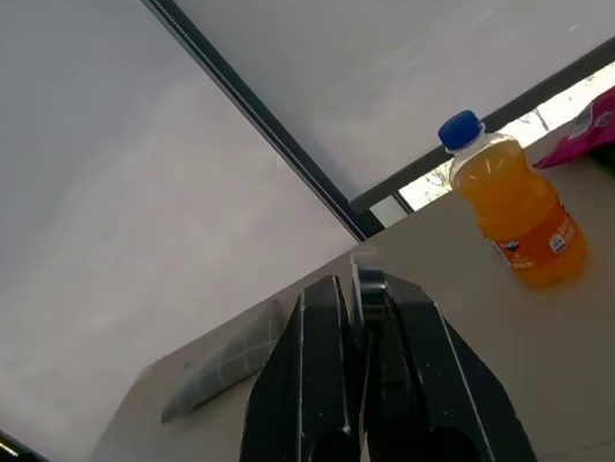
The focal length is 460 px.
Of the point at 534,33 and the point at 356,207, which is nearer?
the point at 534,33

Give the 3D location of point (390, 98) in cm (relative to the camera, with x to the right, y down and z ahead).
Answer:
(13.0, -20.8, 72.6)

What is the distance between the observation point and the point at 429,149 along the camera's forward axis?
750mm

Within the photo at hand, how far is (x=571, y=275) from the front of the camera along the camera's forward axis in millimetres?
357

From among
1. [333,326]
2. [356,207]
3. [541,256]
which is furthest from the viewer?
[356,207]

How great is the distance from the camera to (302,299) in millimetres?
82

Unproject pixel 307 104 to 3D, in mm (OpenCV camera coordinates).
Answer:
(0, -213, 778)

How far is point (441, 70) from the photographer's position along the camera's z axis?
2.213 ft

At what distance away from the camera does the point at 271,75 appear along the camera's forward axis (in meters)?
0.77

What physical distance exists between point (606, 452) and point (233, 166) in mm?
741

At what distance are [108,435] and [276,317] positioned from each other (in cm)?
44.1

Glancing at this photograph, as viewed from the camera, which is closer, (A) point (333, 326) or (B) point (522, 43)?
(A) point (333, 326)

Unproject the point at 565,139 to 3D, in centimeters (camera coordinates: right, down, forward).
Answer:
(24.8, -8.8, 43.9)

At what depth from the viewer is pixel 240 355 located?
60.0 cm

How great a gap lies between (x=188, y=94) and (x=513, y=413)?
0.84m

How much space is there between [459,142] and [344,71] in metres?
0.43

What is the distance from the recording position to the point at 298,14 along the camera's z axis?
698mm

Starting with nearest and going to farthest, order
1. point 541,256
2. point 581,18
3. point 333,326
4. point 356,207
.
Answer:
point 333,326 < point 541,256 < point 581,18 < point 356,207

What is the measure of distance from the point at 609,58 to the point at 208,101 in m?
0.61

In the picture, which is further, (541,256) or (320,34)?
(320,34)

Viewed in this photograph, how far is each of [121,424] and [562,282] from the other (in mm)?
764

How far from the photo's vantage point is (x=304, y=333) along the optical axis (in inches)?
2.85

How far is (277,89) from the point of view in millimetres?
778
